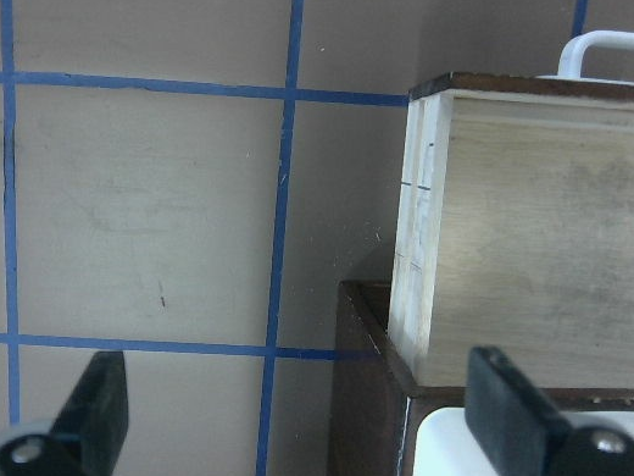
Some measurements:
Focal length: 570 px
> How would the gripper need to translate, in its own coordinates, for its tips to touch the white bar handle at <607, 39>? Roughly is fine. Reply in plain English.
Seen from the gripper's frame, the fingertips reach the white bar handle at <607, 39> by moving 8 in to the right, 4 in up and 8 in forward.
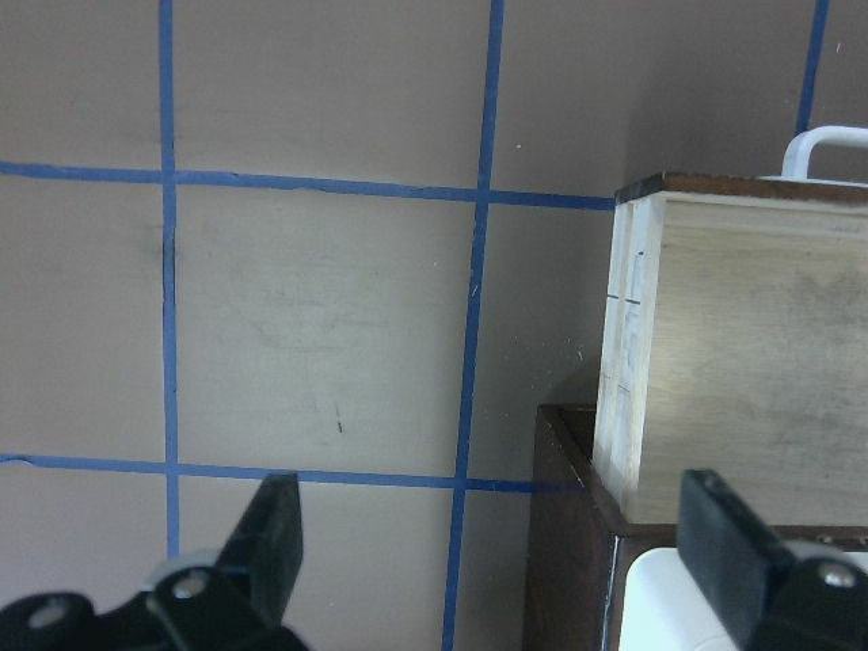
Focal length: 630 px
> How would the gripper need to translate, in its own coordinates, for its tips to touch the white bar handle at <848, 136>? Roughly is fine. Reply in plain English.
Seen from the gripper's frame, the fingertips reach the white bar handle at <848, 136> by moving 8 in to the right, 4 in up and 8 in forward.
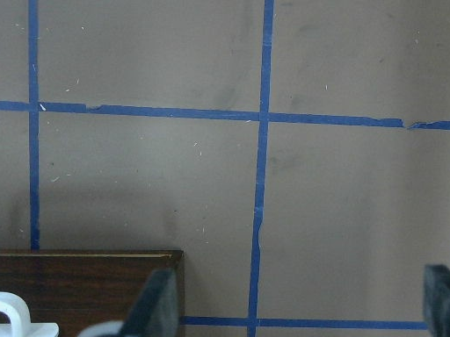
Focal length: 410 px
> How would the gripper need to translate, in its own coordinates, for its tips to touch the white bar handle at <5, 302>? Roughly is fine. Reply in plain English.
Seen from the gripper's frame, the fingertips reach the white bar handle at <5, 302> by moving 9 in to the left, 4 in down and 6 in forward.
